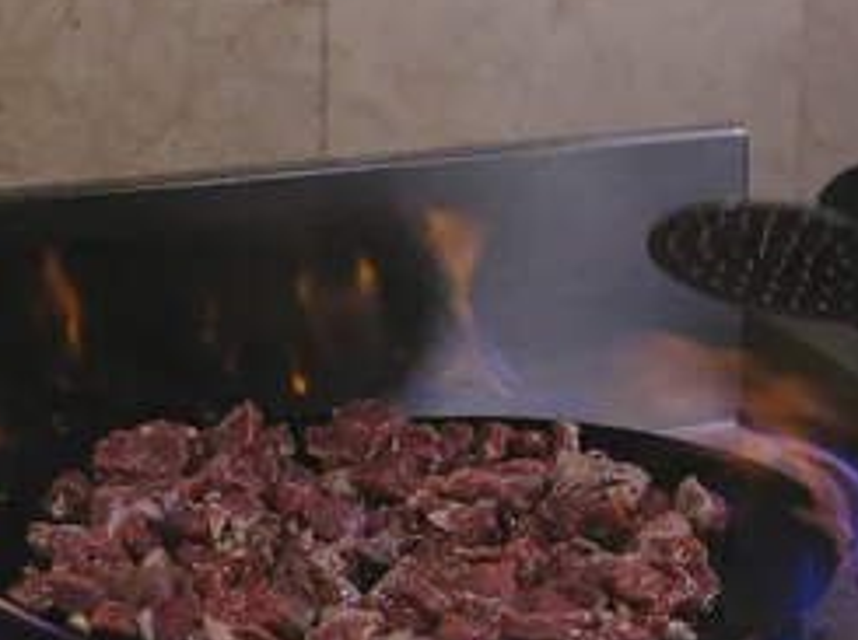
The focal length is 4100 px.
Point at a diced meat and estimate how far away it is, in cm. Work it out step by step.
Pixel: (376, 554)
Opposite edges: (33, 540), (712, 568)
Span in the image = sqrt((712 - 33)^2 + (568 - 540)^2) = 680 px
Real span ≈ 29.9 cm
Depth = focal length * real span / span in the image = 4100 * 29.9 / 680 = 180.3 cm
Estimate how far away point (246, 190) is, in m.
2.05
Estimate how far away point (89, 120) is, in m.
2.25
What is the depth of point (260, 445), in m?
1.93
